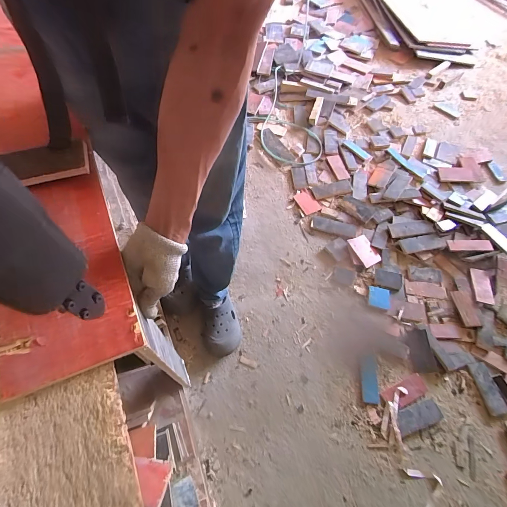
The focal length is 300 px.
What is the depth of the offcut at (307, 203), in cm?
131.2
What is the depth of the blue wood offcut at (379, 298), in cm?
109.0
